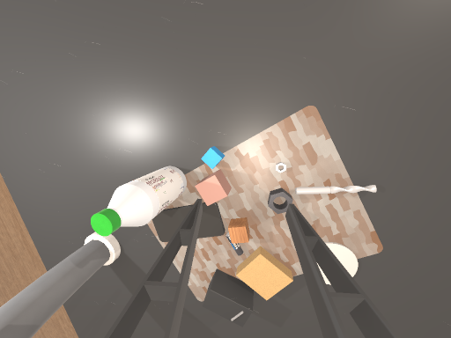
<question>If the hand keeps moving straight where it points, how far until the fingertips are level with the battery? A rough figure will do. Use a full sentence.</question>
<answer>Measured along the approach axis, the fingertips are short of the battery by 0.12 metres.</answer>
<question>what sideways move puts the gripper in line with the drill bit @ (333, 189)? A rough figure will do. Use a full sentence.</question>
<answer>Relative to the jaws, the side-to-side position of the drill bit @ (333, 189) is 0.16 metres to the right.</answer>
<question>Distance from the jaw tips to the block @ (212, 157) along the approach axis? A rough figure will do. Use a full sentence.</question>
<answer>The gripper's remaining advance to be level with the block @ (212, 157) is 0.17 metres.</answer>
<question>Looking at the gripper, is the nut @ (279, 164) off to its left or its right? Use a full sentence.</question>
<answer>To line up with the nut @ (279, 164), the gripper must shift right.</answer>
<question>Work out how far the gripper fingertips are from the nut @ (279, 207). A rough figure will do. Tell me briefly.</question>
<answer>Distance from the fingertips to the nut @ (279, 207): 0.21 metres.</answer>
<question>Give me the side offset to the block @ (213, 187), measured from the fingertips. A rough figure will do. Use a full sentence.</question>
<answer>Taken left-right from the claw, the block @ (213, 187) is located 0.04 metres to the left.</answer>
